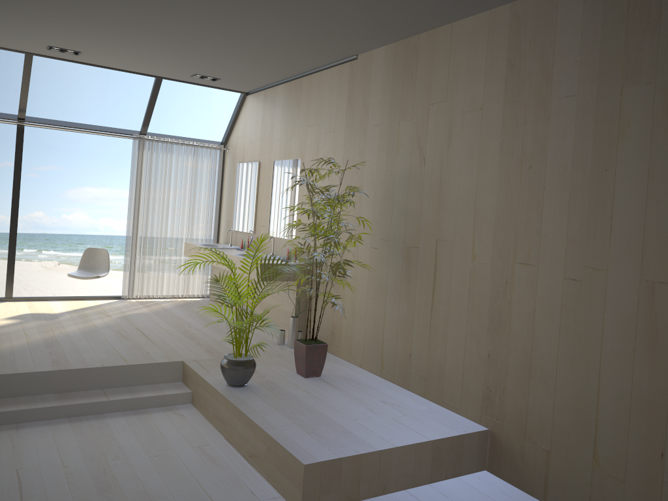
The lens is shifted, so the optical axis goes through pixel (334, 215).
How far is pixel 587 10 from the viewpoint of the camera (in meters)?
3.27

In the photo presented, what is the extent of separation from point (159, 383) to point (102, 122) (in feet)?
44.8

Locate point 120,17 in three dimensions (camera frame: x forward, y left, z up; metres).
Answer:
(4.68, 1.73, 1.61)

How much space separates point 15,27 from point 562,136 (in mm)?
4738

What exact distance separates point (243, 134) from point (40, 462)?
4.82 m

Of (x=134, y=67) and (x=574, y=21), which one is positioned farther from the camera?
(x=134, y=67)

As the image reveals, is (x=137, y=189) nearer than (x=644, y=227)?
No

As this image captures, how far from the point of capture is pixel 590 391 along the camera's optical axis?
123 inches

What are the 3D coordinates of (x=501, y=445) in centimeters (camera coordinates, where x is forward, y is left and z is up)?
(361, -105, -143)

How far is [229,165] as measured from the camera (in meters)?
7.79

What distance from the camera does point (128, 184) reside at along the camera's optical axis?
16919mm

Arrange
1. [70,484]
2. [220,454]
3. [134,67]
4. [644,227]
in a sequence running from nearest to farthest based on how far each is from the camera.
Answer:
[644,227] → [70,484] → [220,454] → [134,67]

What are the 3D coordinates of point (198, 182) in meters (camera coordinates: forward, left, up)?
(7.72, 1.81, 0.45)

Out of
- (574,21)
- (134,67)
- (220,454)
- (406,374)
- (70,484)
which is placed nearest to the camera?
(70,484)

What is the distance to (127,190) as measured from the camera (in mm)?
16919

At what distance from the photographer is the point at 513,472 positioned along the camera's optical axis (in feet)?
11.5

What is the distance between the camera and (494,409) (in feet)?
12.0

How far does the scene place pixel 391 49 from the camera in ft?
15.9

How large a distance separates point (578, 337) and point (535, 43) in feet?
5.85

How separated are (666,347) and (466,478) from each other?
4.84 feet

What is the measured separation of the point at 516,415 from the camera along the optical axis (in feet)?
11.5

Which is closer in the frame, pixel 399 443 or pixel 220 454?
pixel 399 443

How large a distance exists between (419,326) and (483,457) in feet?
3.31
